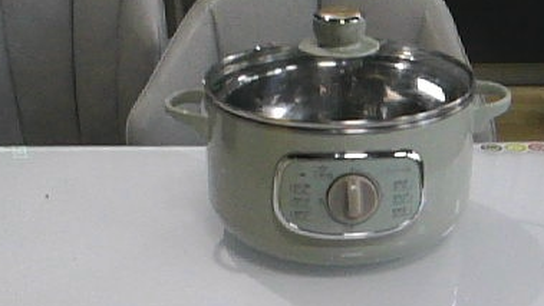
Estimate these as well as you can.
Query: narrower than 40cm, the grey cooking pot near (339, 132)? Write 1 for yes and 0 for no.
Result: 1
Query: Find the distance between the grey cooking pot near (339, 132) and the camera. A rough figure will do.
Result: Seen from the camera, the grey cooking pot near (339, 132) lies at a depth of 21in.
